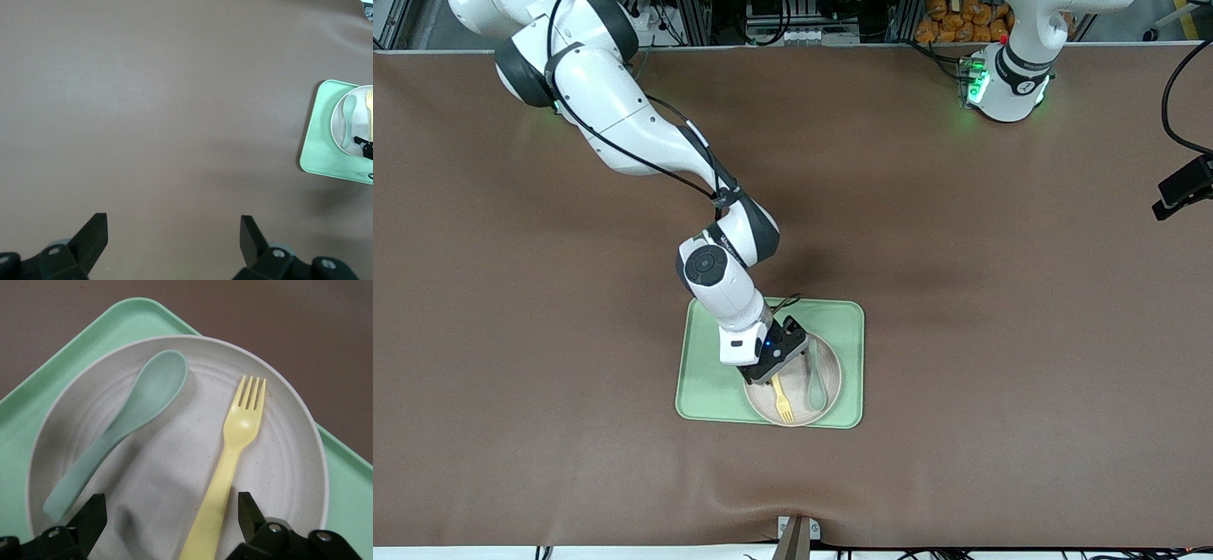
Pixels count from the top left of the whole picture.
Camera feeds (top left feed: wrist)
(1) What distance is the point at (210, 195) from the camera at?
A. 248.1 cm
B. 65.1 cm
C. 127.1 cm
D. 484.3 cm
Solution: B
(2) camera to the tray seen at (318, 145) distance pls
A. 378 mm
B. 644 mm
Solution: B
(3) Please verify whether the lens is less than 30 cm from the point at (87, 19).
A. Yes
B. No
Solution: B
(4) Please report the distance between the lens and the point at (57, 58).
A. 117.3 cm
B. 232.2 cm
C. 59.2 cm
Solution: C
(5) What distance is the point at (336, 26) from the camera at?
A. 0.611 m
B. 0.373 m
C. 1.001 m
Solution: A
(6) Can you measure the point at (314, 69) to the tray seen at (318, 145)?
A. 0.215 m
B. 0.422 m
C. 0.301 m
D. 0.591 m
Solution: A
